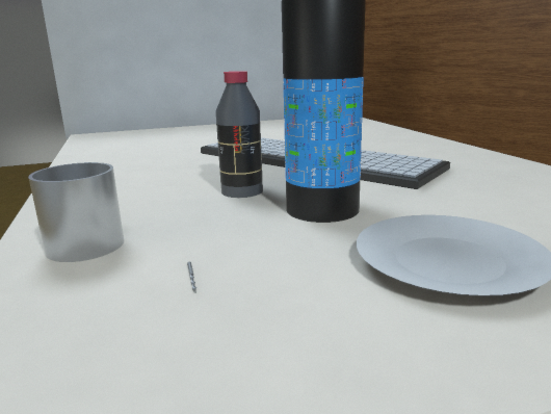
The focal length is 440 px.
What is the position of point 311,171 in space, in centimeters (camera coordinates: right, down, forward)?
(3.9, -3.9, 48.0)

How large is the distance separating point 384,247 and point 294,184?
135mm

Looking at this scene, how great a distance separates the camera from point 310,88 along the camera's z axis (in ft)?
1.483

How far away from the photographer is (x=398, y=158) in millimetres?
703

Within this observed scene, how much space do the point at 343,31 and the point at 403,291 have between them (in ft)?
0.841

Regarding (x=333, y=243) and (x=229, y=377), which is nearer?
(x=229, y=377)

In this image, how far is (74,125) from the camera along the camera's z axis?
1112 mm

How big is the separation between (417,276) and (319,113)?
19.7 centimetres

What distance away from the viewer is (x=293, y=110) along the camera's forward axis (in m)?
0.472

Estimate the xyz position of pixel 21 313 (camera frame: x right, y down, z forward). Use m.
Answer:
(-0.191, 0.080, 0.342)

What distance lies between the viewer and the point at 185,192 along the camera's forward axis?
621 mm

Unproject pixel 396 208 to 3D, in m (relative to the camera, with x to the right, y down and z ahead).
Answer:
(0.147, 0.002, 0.533)

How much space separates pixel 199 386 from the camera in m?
0.260

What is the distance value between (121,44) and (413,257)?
960mm

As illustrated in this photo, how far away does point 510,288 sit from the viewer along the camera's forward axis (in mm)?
322

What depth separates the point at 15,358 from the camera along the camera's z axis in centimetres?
29.1

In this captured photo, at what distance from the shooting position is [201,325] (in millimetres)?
318

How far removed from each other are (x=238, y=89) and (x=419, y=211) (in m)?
0.268

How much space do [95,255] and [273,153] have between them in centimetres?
40.2
